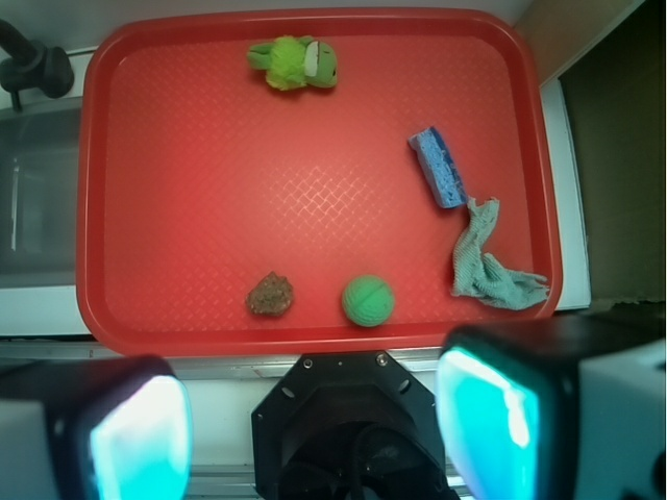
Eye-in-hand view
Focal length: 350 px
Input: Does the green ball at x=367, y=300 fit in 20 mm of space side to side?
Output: no
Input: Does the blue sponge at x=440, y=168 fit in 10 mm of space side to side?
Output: no
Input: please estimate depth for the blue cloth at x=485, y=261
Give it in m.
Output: approximately 0.281 m
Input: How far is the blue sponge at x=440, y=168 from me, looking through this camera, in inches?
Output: approximately 10.8 in
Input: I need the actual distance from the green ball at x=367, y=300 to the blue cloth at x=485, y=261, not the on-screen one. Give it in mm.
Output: approximately 106 mm
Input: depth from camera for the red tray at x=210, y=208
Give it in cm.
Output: approximately 29.6 cm
